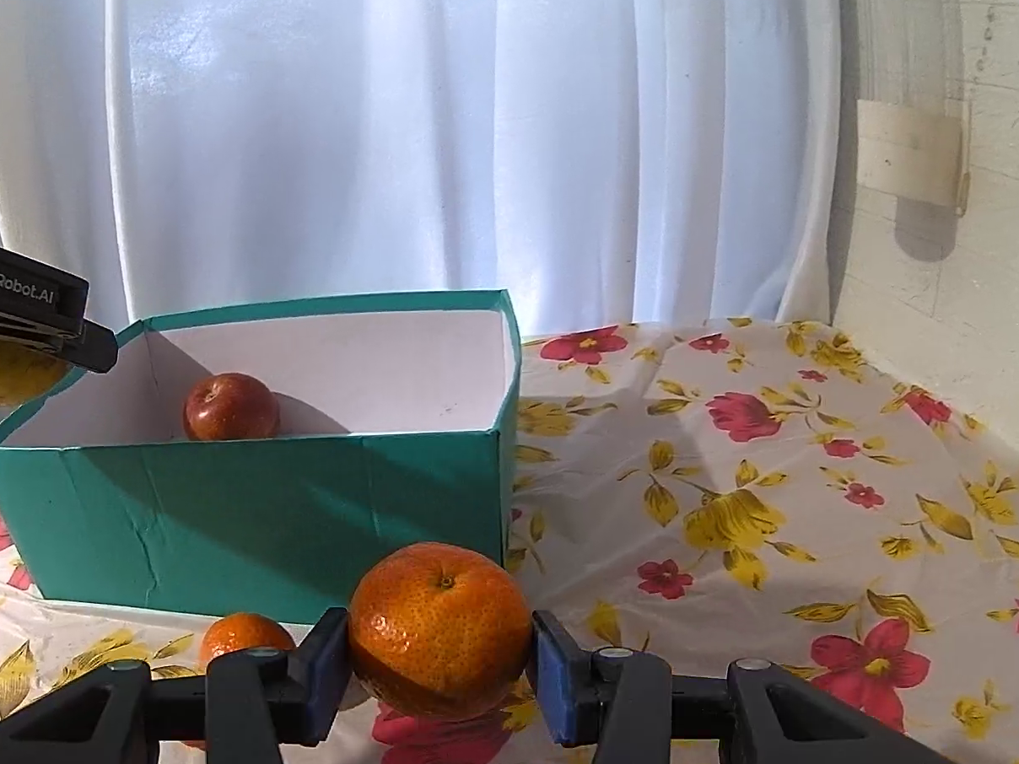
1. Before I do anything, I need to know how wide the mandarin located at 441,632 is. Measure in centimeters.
3.7
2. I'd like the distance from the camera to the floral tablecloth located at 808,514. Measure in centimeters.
35.2
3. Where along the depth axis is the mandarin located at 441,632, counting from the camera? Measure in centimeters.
11.8
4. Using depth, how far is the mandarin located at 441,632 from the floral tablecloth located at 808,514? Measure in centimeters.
33.3
